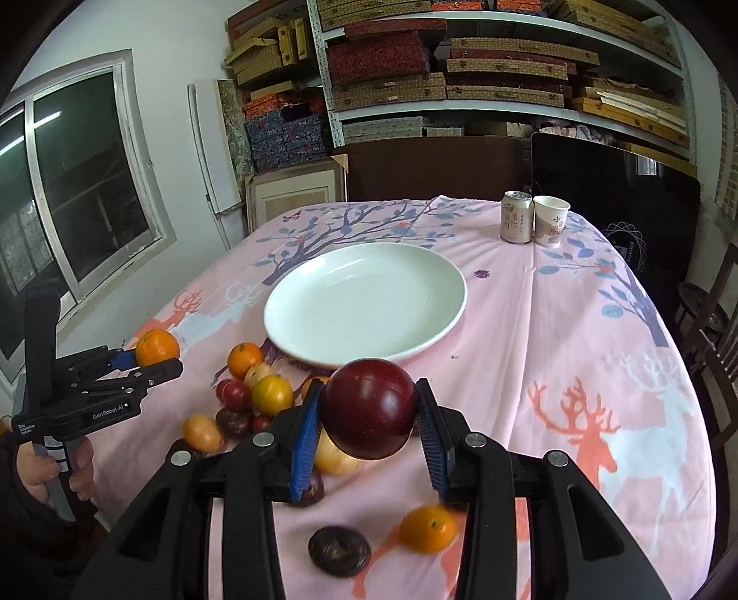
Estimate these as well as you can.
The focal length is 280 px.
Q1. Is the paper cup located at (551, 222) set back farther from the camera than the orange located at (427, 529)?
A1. yes

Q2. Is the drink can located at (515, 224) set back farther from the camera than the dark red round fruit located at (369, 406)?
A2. yes

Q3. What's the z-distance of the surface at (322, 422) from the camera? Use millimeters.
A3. The camera is 108 mm from the surface at (322, 422).

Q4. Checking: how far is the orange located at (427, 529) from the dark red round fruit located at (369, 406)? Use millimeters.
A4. About 111 mm apart.

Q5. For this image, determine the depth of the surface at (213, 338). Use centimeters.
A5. It's 37.6 cm away.

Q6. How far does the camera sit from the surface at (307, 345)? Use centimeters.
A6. Roughly 32.8 cm.

